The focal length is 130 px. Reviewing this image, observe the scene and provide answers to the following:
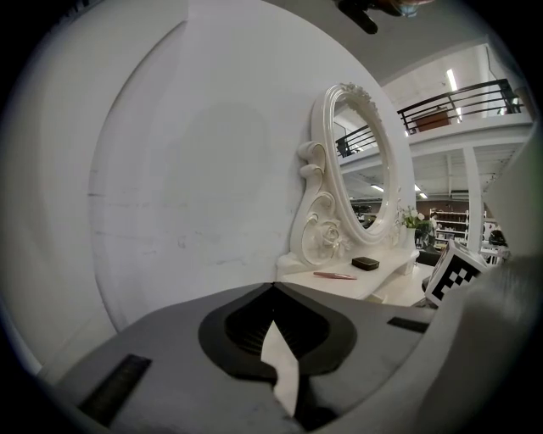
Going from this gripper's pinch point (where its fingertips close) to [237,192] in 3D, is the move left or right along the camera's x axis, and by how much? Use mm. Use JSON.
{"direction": "left", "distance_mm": 82}

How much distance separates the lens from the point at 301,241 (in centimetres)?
28.4

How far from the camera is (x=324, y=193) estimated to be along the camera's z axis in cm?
30.4

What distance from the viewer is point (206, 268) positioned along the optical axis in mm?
252

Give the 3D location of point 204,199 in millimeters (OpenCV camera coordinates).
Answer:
(-140, -35, 250)

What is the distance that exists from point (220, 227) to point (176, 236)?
9.5 cm

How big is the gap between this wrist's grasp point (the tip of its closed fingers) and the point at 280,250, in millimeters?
206

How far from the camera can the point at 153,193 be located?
20.8cm

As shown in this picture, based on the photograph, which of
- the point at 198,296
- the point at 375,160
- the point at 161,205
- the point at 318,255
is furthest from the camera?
the point at 375,160

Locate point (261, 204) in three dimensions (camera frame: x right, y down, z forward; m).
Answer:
(-0.023, -0.027, 0.294)

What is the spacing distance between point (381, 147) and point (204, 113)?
799 millimetres

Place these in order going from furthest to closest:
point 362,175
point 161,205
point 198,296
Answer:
1. point 362,175
2. point 198,296
3. point 161,205

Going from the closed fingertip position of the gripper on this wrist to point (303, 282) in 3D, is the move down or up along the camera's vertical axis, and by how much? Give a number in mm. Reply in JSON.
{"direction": "down", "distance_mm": 88}

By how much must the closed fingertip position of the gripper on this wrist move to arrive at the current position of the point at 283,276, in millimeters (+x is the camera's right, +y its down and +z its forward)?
(20, 88, 170)

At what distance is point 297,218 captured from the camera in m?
0.312

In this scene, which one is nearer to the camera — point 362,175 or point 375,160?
point 375,160

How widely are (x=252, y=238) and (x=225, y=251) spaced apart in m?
0.067

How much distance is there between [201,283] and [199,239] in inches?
4.04

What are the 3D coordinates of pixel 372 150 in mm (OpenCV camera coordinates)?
(2456, -1616, 2458)

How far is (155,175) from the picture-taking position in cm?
20.7

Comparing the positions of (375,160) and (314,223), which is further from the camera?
(375,160)

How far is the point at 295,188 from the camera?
0.324 m

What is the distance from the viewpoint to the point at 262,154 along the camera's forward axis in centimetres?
29.0

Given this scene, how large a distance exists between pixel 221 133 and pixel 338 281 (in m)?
0.424

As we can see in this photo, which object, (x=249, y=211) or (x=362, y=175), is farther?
(x=362, y=175)

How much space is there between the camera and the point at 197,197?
24.4 centimetres

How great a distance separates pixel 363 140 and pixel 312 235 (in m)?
4.424
